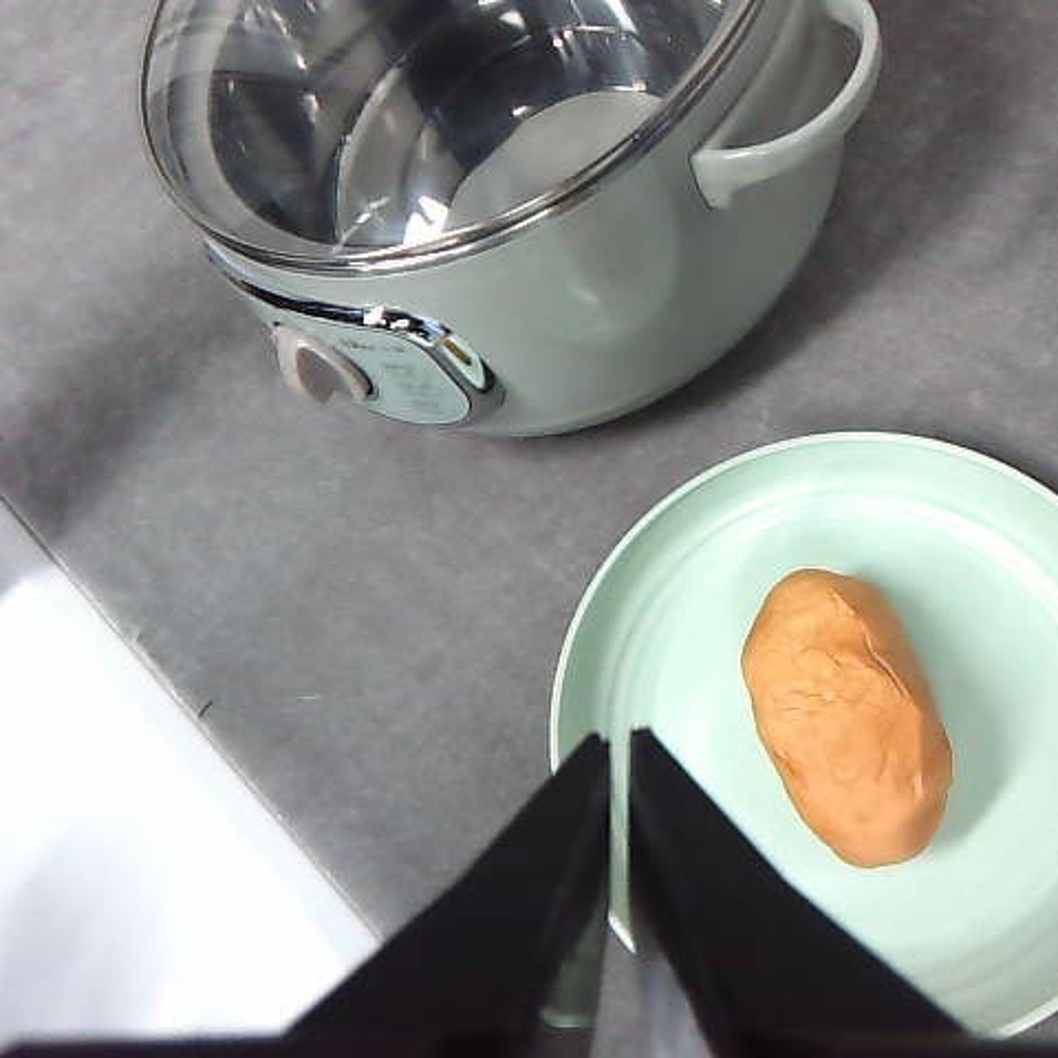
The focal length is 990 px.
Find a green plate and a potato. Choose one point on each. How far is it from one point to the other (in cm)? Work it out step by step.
Green plate: at (1034, 629), depth ≈ 33.3 cm
Potato: at (854, 739), depth ≈ 29.5 cm
Difference in the image plane ≈ 7.5 cm
Depth difference = 33.3 - 29.5 = 3.8 cm
Straight-line distance = sqrt(difference in the image plane^2 + depth difference^2) = sqrt(7.5^2 + 3.8^2) = 8.4 cm
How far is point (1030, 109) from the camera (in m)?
0.41
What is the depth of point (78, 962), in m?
0.41
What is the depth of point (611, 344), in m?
0.35
